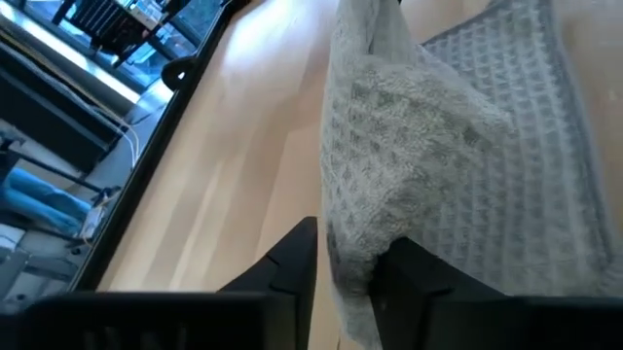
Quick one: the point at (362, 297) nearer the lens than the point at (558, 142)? yep
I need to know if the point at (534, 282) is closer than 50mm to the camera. nope
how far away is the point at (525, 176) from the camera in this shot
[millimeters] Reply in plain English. Measured from the camera, the point at (525, 176) is 128mm away.
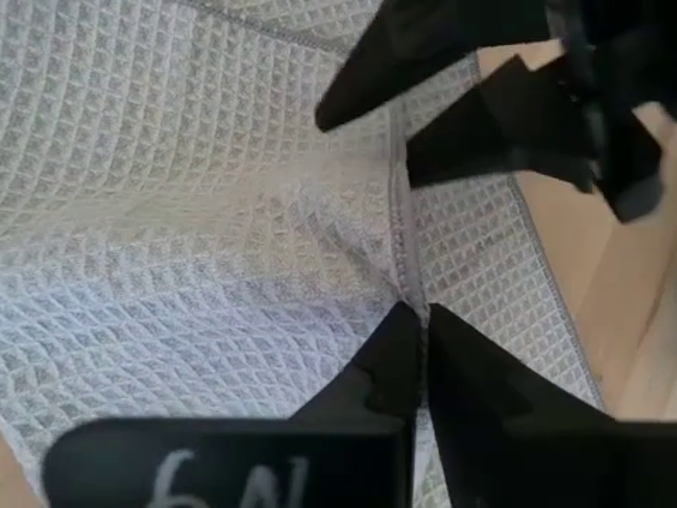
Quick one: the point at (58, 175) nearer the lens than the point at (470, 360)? nope
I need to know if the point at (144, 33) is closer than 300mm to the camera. yep
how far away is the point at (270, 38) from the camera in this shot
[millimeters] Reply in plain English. Measured from the camera, the point at (270, 38) is 201mm away.
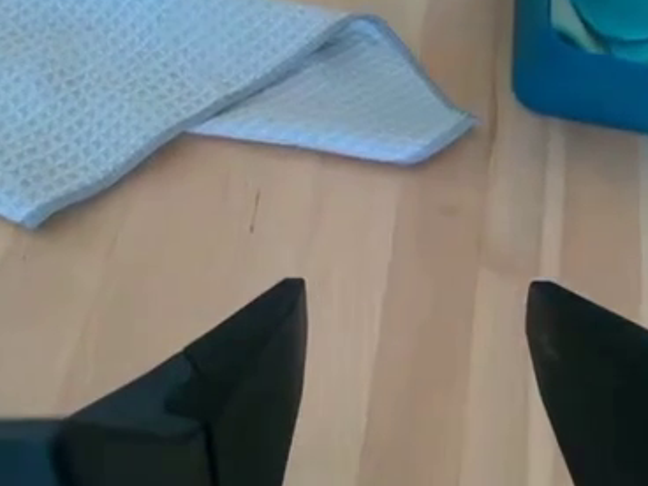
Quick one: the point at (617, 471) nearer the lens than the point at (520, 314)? yep
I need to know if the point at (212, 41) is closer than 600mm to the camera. yep
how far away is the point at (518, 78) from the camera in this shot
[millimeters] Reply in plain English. Measured from the camera, the point at (518, 78) is 326mm away.
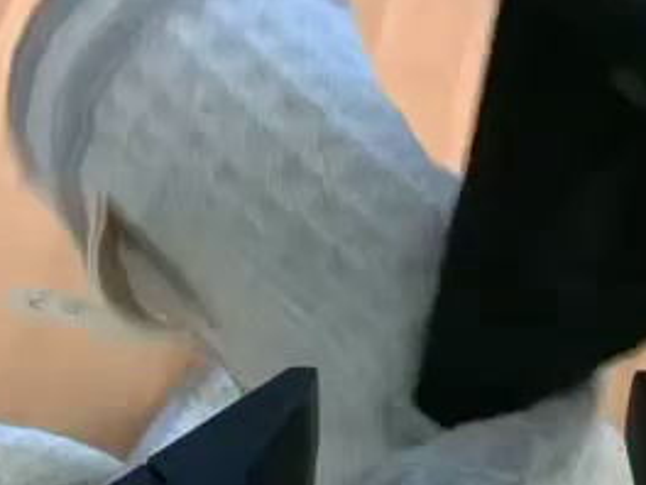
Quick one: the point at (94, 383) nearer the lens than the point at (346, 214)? nope
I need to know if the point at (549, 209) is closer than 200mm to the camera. yep
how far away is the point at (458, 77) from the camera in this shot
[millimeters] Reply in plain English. Measured from the camera, the point at (458, 77) is 381mm away.
